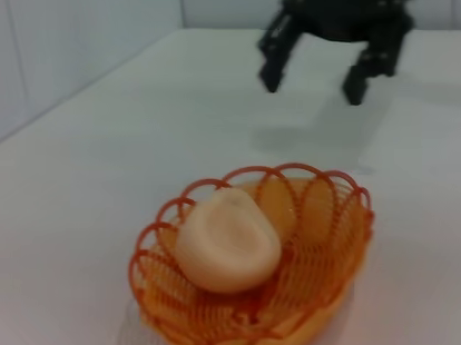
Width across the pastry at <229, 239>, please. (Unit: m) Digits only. 0.060
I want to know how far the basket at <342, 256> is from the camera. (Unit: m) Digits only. 0.407
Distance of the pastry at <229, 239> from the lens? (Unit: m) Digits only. 0.398
